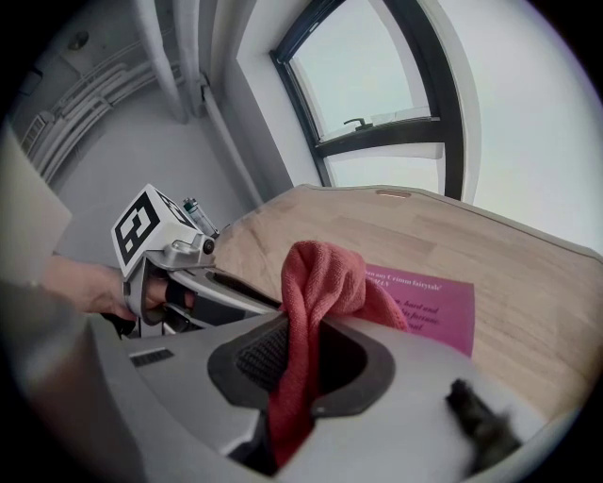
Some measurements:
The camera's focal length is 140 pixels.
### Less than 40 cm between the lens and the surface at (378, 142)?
No

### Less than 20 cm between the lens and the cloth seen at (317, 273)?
Yes

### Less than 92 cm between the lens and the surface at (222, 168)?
No

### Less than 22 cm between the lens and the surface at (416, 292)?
Yes

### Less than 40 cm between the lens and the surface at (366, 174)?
No

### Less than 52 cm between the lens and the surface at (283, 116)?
No

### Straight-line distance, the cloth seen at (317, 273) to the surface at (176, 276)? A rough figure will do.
About 11 cm.

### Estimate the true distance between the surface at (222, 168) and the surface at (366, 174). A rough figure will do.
Approximately 171 cm.

